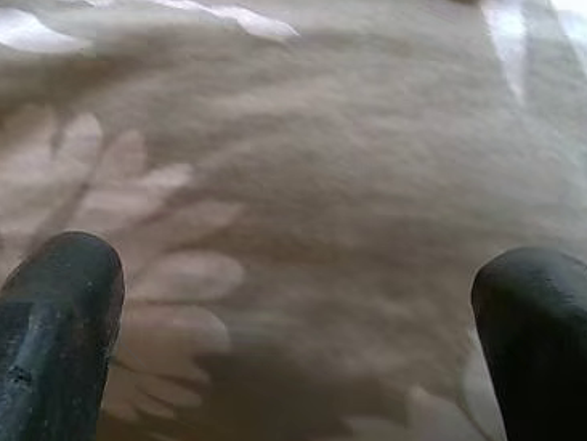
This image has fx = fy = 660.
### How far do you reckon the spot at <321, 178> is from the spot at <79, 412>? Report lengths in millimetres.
84 millimetres

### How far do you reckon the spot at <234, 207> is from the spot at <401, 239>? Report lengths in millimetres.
38 millimetres

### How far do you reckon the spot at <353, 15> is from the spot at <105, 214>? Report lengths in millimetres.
74 millimetres

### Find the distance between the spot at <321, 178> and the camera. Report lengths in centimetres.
14.6 centimetres

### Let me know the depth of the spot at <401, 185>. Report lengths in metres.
0.145 metres

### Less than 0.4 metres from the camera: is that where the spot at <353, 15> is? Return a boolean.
true

